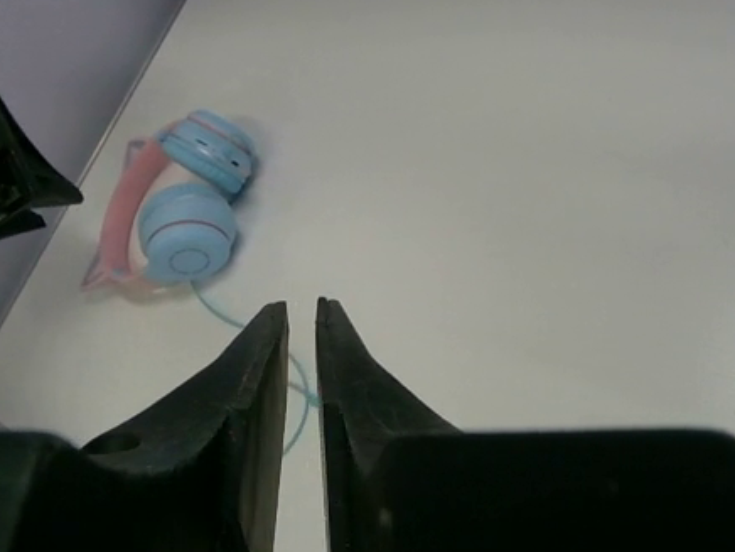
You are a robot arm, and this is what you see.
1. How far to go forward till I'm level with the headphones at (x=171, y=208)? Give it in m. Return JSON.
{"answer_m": 0.278}
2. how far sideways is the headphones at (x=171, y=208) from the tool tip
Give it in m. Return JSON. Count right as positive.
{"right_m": -0.118}
